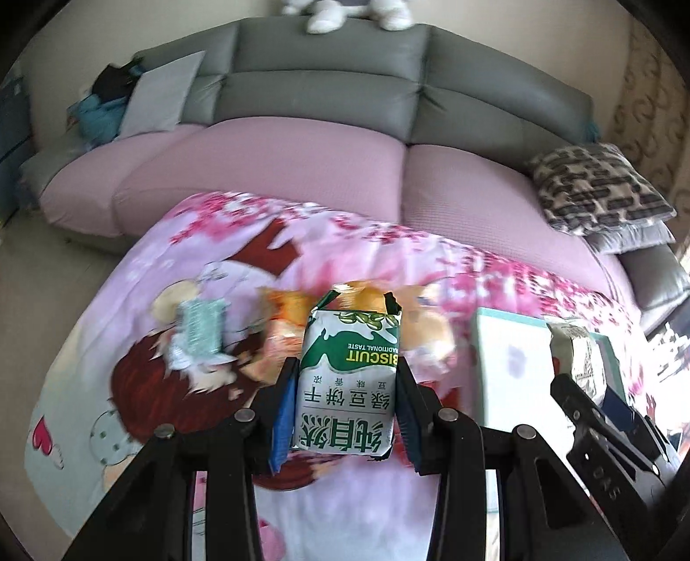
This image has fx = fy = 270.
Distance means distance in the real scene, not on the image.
(1) distance from point (170,101) to point (381,475)? Tell me briefly.
Solution: Just about 1.320 m.
(2) For this image, determine the depth of point (130,310). Tell me briefly.
Solution: I'd say 0.257 m.
(3) Give me the range from the camera to point (276,522). Tell me briefly.
Solution: Somewhere near 0.151 m.
(4) How far does point (119,304) lie from the point of view of this shot? Tell me briefly.
Solution: Somewhere near 0.260 m.
(5) Which one's further back, point (204,404) or point (374,127)? Tell me briefly.
Solution: The farther one is point (374,127).
